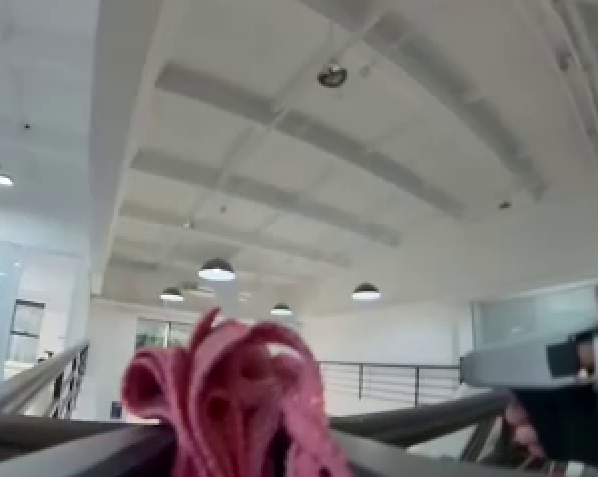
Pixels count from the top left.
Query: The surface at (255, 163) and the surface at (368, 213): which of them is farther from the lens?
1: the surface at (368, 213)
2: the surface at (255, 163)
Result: 1: the surface at (368, 213)
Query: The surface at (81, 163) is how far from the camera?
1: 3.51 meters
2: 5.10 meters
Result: 1: 3.51 meters
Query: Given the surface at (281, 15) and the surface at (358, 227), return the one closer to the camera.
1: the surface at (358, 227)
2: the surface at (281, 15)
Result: 2: the surface at (281, 15)
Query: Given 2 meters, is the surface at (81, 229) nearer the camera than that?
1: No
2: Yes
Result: 1: No
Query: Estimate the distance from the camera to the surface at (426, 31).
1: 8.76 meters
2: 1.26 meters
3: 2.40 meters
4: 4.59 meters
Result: 3: 2.40 meters
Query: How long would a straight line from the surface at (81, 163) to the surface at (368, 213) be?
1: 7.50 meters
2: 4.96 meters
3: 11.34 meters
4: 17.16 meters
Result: 2: 4.96 meters
